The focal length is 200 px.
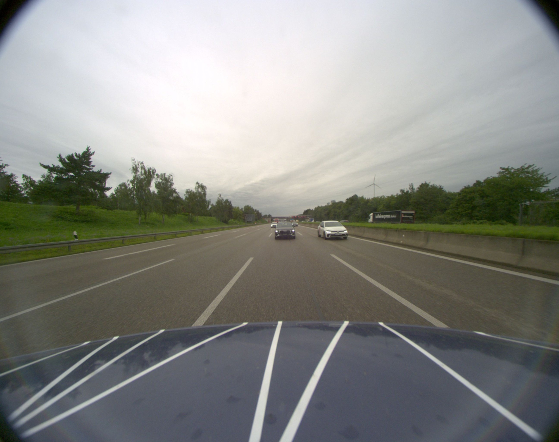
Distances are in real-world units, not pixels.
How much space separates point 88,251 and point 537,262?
2087 cm

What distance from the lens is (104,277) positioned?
21.6 feet

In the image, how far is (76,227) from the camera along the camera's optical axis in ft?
77.5

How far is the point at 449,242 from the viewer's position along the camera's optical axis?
7.76 m

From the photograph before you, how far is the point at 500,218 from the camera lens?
3554cm

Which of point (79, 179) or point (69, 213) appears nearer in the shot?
point (79, 179)

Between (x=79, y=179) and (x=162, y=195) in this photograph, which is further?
(x=162, y=195)

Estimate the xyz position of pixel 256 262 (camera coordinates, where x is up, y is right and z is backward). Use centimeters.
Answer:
(-163, -102, -818)

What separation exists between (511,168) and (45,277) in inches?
2318

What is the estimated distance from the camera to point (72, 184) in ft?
82.9

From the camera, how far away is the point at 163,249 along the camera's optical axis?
13.5 m

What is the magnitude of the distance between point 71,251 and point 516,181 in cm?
5644

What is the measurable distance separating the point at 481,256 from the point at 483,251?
20 cm

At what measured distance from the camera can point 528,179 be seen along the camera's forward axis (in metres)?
32.4

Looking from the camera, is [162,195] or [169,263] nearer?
[169,263]

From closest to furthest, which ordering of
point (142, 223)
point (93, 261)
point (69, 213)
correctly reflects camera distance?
point (93, 261), point (69, 213), point (142, 223)

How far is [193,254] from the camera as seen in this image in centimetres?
1068

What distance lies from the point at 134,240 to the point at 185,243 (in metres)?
7.69

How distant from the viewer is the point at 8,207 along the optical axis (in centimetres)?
2213

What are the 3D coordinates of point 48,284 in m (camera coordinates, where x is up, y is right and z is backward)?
(-1.86, -7.03, -5.95)

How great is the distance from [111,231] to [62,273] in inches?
739

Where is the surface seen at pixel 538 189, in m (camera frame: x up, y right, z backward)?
(5.43, 41.56, -31.59)

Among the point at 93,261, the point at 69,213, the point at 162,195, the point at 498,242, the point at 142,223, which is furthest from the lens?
the point at 162,195
